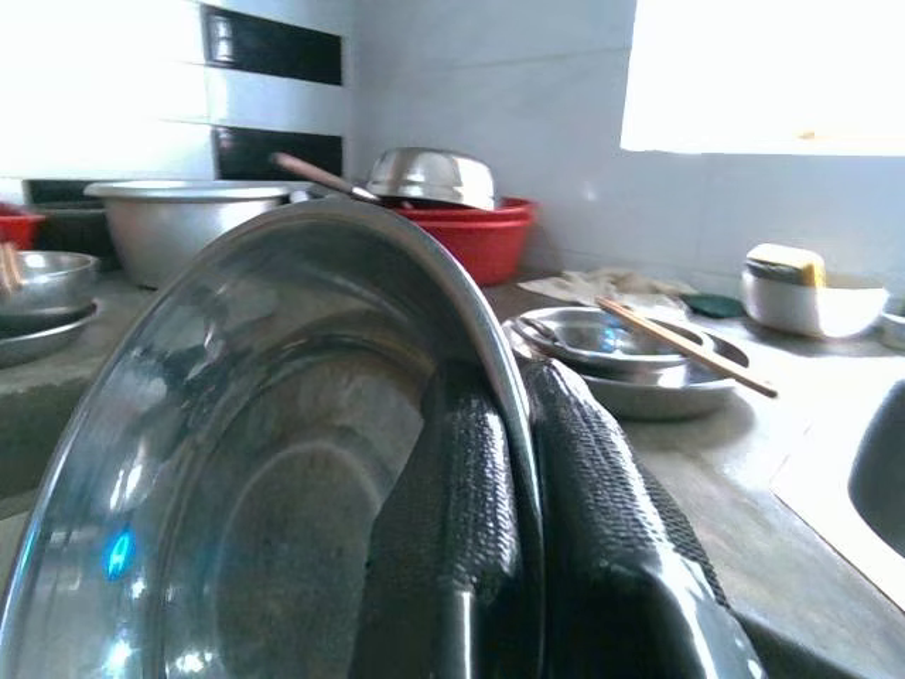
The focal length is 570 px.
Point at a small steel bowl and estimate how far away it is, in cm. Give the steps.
Position in the image: (413, 173)
Edges: (373, 168), (492, 183)
Apparent size = √((492 − 373)² + (183 − 168)²) = 120 px
True size ≈ 17.2 cm
Depth = focal length × true size / apparent size = 570 × 17.2 / 120 = 81.7 cm
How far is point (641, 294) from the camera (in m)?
0.784
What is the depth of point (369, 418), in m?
0.147
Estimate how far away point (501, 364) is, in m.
0.081
